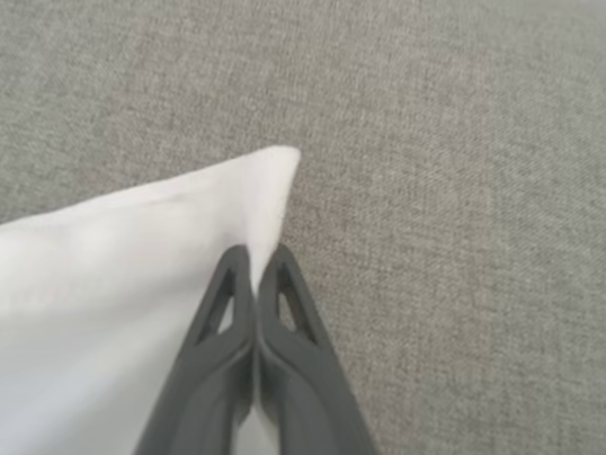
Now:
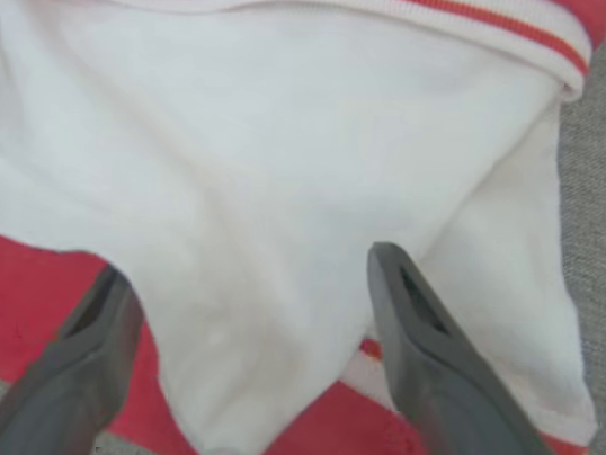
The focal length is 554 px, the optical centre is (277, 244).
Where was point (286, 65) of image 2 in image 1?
out of view
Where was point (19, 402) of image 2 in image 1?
on the gripper
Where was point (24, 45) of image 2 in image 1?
out of view
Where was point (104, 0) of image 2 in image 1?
out of view
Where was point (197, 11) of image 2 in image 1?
out of view
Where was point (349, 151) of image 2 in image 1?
out of view
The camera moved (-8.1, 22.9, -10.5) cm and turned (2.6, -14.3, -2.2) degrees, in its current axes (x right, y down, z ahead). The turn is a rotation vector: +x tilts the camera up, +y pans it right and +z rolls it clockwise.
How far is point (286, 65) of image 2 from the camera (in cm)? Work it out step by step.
Same point in image 1: out of view, so can't triangulate
Estimated depth ≈ 13.5 cm
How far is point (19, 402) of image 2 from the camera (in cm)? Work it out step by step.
Same point in image 1: it moves with the camera, so can't triangulate
Estimated depth ≈ 7.4 cm
